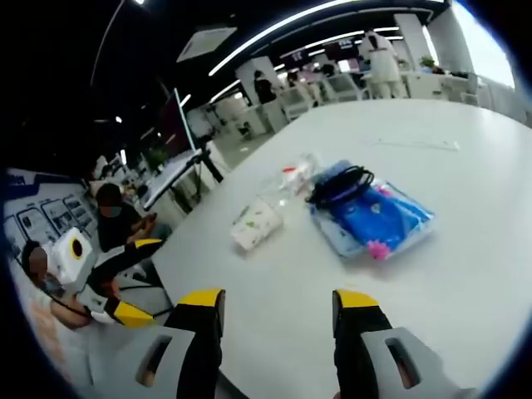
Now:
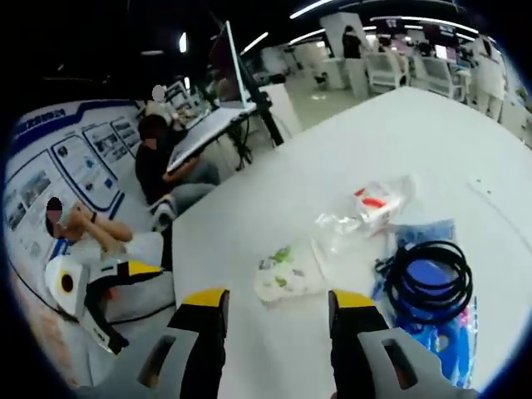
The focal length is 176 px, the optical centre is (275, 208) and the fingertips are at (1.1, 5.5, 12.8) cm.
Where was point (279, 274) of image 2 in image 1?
[248, 220]
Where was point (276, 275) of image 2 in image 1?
[246, 222]
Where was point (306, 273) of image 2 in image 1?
[261, 209]
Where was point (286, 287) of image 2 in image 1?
[254, 226]
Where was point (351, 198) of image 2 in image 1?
[278, 174]
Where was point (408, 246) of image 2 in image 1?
[323, 182]
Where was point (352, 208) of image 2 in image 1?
[278, 177]
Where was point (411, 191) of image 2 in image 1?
[315, 160]
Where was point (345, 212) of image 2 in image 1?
[275, 182]
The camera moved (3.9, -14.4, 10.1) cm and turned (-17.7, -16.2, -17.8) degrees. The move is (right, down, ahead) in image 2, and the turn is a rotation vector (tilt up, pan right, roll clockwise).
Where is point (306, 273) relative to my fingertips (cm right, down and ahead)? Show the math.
Match in image 1: (261, 209)
Lens distortion: small
Corrected for the turn = (261, 209) rotated by (17.7, 16.2, 17.8) degrees = (321, 156)
Disparity in y = 156 - 273 = -117 px
Pixels from centre = 156 - 208 = -52 px
Depth = (focal length · move down - pixels from centre · move ahead) / disparity = (176 · (-14.4) - (-52) · 10.1) / (-117) = (-2534.4 - (-525.2)) / (-117) = -2009.2 / (-117) = 17.2 cm
Right of the camera ≈ 3.2 cm
Down from the camera ≈ 6.7 cm
From the fingertips = (right, down, depth) - fingertips = (3.2, 6.7, 17.2) - (1.1, 5.5, 12.8) = (2.1, 1.2, 4.4) cm
Is that point where the fingertips would close? no
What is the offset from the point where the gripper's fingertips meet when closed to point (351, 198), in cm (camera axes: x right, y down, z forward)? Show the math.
Match in image 1: (278, 174)
Lens distortion: small
Corrected for the turn = (278, 174) rotated by (17.7, 16.2, 17.8) degrees = (354, 120)
Disparity in y = 120 - 198 = -78 px
Pixels from centre = 120 - 208 = -88 px
Depth = (focal length · move down - pixels from centre · move ahead) / disparity = (176 · (-14.4) - (-88) · 10.1) / (-78) = (-2534.4 - (-888.8)) / (-78) = -1645.6 / (-78) = 21.1 cm
Right of the camera ≈ 9.6 cm
Down from the camera ≈ -1.3 cm
From the fingertips = (right, down, depth) - fingertips = (9.6, -1.3, 21.1) - (1.1, 5.5, 12.8) = (8.5, -6.8, 8.3) cm
Is that point where the fingertips would close? no
